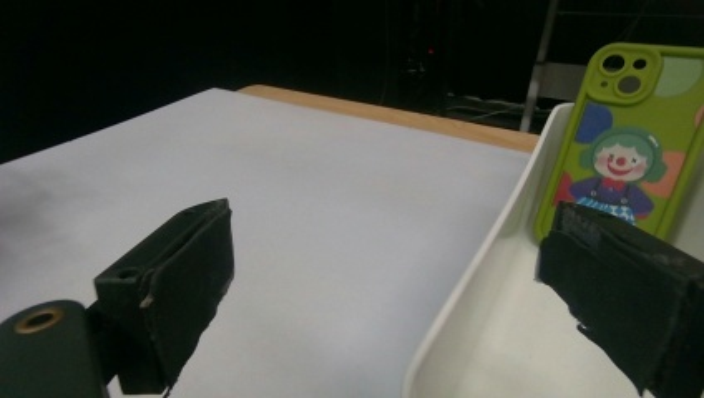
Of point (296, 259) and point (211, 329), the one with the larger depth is point (296, 259).
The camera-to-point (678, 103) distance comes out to twenty-three centimetres.
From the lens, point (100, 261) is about twenty-nine centimetres away.
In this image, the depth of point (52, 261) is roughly thirty centimetres.
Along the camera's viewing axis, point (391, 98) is one hundred sixty-seven centimetres out.
